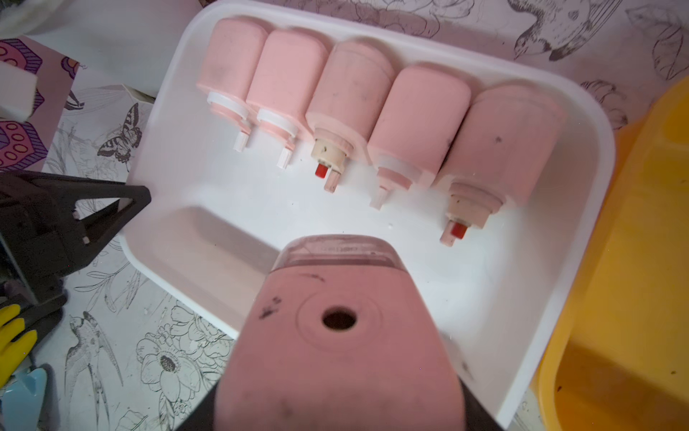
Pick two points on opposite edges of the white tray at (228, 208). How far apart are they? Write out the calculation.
Physical size ≈ 35.2 cm
Edge pixels: (148, 124), (577, 266)
Apparent size = √((577 − 148)² + (266 − 124)²) = 452 px
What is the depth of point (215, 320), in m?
0.195
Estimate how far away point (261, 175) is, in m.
0.281
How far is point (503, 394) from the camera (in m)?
0.148
